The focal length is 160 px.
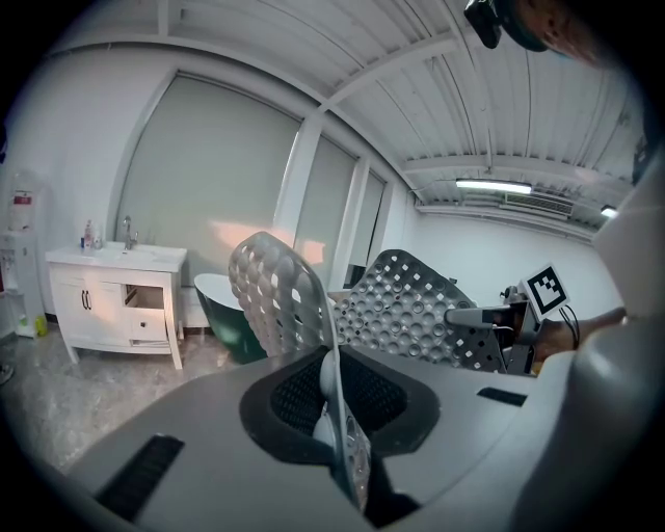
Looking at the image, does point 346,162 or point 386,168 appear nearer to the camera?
point 346,162

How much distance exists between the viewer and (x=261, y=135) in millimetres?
1310

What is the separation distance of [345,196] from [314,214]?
25.08 inches

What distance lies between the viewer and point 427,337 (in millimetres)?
239

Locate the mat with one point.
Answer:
(277, 293)

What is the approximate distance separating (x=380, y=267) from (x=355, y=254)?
2.444 metres

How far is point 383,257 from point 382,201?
9.656 ft

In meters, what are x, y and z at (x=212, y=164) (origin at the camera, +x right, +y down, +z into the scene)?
(-1.141, -0.964, 1.110)

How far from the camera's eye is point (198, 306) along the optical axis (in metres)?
1.175

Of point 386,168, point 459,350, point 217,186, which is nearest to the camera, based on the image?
point 459,350

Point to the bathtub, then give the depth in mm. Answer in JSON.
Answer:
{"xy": [220, 311], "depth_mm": 785}

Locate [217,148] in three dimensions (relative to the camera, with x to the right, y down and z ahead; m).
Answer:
(-1.109, -1.139, 1.087)

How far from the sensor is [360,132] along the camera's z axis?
1.738 m

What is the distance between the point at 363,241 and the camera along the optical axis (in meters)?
2.779

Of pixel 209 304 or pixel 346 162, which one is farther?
pixel 346 162

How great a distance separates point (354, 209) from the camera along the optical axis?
221.7 cm

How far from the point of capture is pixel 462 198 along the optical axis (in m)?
2.888

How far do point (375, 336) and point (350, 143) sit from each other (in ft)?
8.253

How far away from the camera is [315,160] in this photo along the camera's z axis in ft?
5.907
